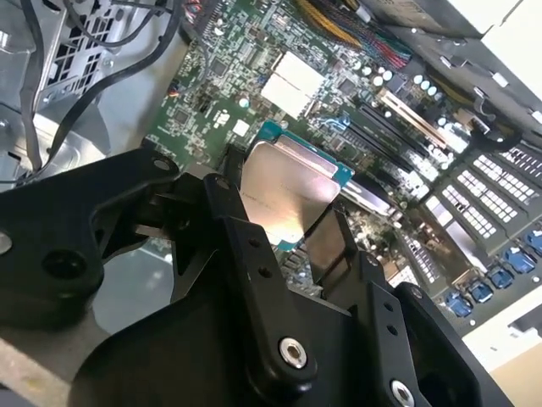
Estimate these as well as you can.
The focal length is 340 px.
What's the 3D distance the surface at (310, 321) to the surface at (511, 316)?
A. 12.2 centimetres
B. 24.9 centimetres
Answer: B
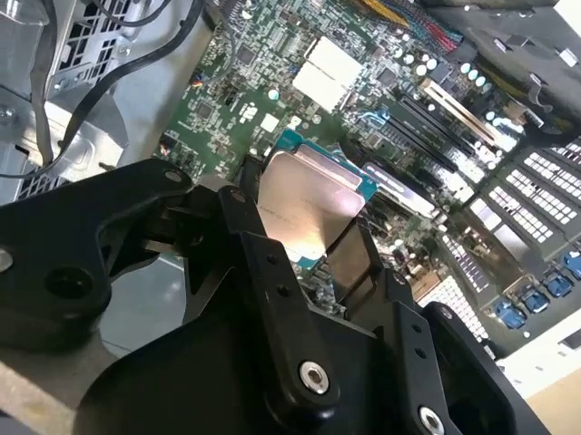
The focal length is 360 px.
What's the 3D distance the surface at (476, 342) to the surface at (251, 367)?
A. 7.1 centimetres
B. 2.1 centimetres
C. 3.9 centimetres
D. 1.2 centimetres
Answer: A
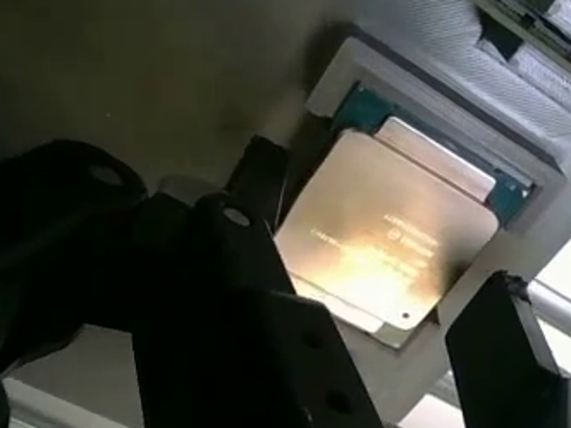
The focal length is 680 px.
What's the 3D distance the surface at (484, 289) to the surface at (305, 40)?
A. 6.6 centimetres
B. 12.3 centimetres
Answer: A
